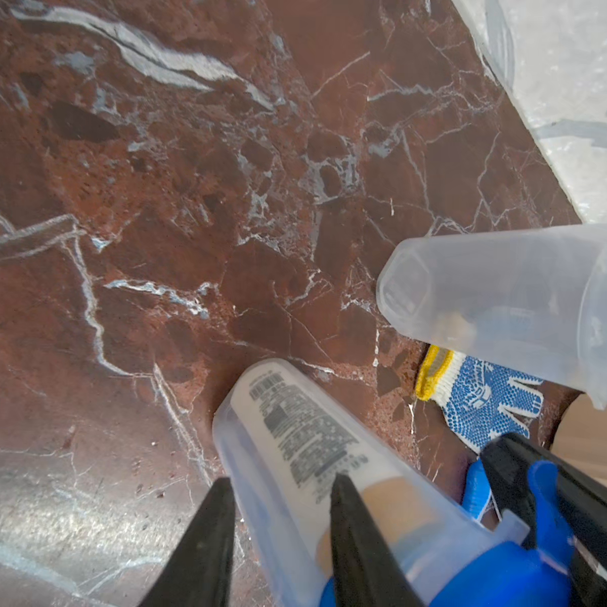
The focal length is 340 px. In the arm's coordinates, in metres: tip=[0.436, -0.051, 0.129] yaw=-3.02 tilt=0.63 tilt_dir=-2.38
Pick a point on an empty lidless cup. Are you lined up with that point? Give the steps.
Empty lidless cup: pixel (534, 310)
Where the gripper would land if it went straight down: (178, 377)
Offset right in the image ~ 0.141 m
Offset up in the image ~ 0.039 m
Image right, in the arm's axes = (cos(yaw), sin(yaw)) = (cos(-3.02), sin(-3.02)) = (-0.993, -0.121)
Image up, in the arm's axes = (-sin(yaw), cos(yaw)) = (0.121, -0.993)
Move = offset right * image right + offset up * image up = 0.141 * (-0.993, -0.121) + 0.039 * (0.121, -0.993) = (-0.135, -0.056) m
New position = tip + move = (0.436, -0.051) + (-0.135, -0.056) = (0.301, -0.107) m
Length of the move = sqrt((-0.135)**2 + (-0.056)**2) = 0.146 m
Lined up (within 0.02 m)? 0.146 >= 0.02, so no
